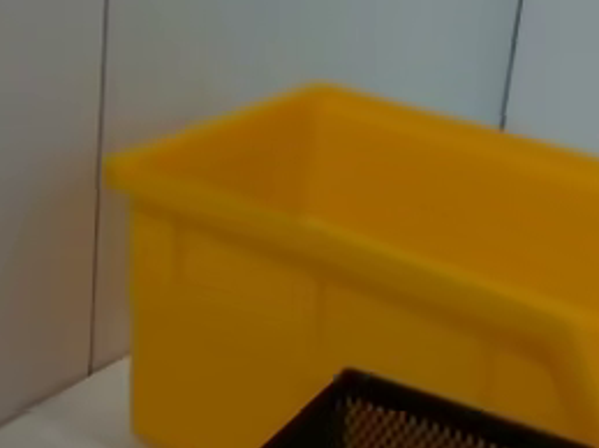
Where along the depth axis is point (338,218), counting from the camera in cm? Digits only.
61.2

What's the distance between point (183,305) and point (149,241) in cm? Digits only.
2.7

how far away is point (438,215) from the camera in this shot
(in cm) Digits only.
58.6

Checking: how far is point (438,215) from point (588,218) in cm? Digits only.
6.4

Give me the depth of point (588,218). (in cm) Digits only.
55.0

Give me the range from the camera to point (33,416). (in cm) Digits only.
57.1

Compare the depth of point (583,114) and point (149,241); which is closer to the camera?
point (149,241)

